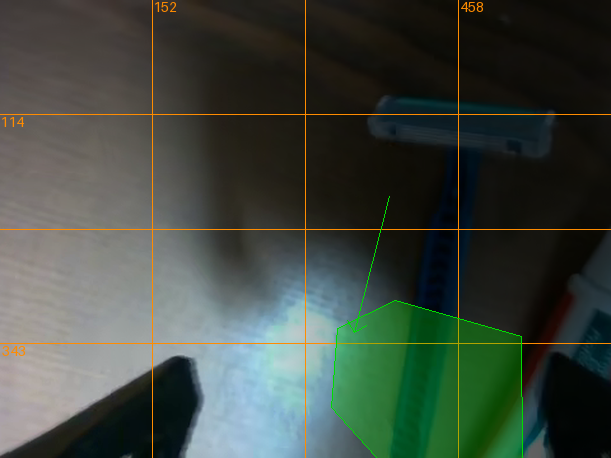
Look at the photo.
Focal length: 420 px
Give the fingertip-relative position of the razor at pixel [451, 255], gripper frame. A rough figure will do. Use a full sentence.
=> The fingertips will meet the razor at pixel [451, 255] after a gripper-frame move of 3 centimeters right, 1 centimeter up and 4 centimeters forward.
